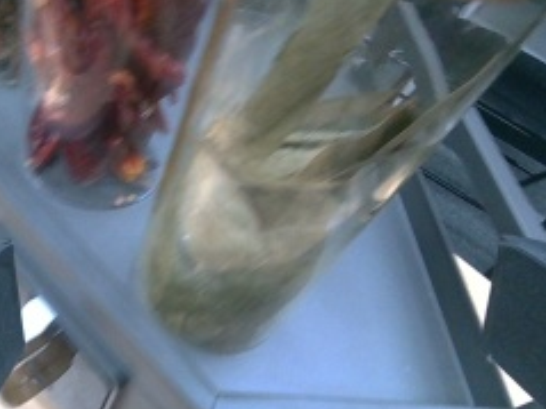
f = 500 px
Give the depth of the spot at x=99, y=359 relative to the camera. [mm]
around 170 millimeters
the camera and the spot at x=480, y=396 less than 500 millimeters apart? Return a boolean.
true
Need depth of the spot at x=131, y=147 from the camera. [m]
around 0.195 meters
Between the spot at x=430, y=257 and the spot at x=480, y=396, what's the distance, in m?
around 0.070 meters
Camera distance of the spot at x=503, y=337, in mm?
around 91 millimeters
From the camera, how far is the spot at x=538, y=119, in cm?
around 110.4 centimeters
